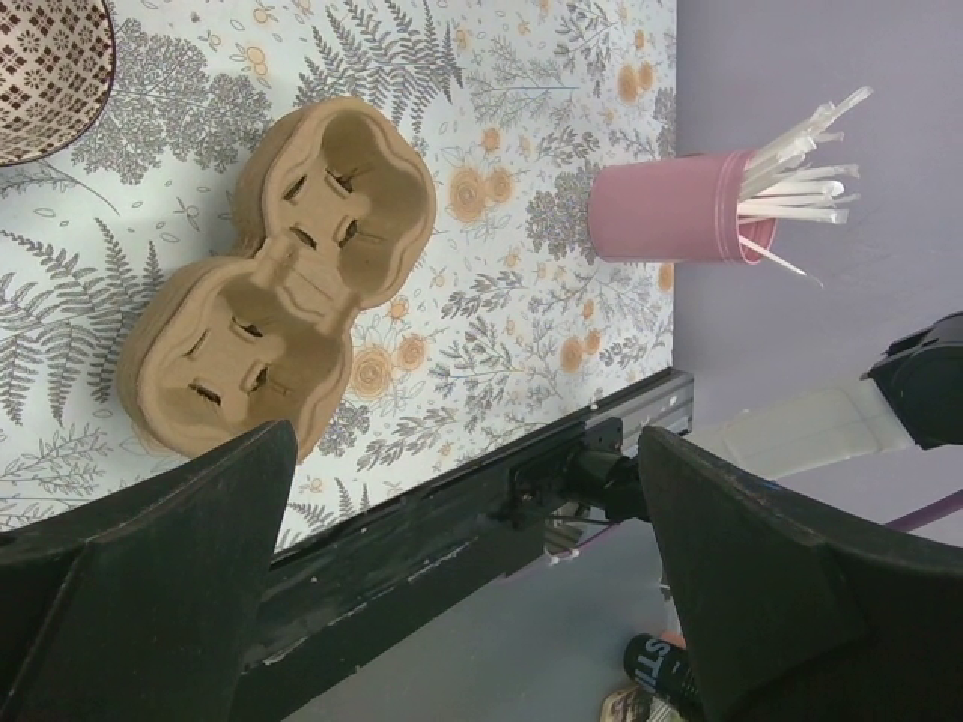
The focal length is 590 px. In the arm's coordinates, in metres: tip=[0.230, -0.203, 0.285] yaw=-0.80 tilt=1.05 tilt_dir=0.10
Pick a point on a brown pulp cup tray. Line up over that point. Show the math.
Brown pulp cup tray: pixel (238, 346)
Going straight down, the gripper lands at: (172, 368)
Gap right in the picture ≈ 0.052 m
Gap up in the picture ≈ 0.004 m
Picture right, in the arm's axes = (cos(yaw), sin(yaw)) = (cos(-0.80), sin(-0.80)) = (0.697, -0.717)
Picture up, in the arm's axes = (-sin(yaw), cos(yaw)) = (0.717, 0.697)
Move = gap right × picture right + gap up × picture up = 0.052 × (0.697, -0.717) + 0.004 × (0.717, 0.697) = (0.039, -0.034) m
Target = tip + move = (0.230, -0.203) + (0.039, -0.034) = (0.269, -0.237) m
Distance to move = √(0.039² + (-0.034)²) = 0.052 m
Already lined up (within 0.02 m)? 0.052 ≥ 0.02, so no
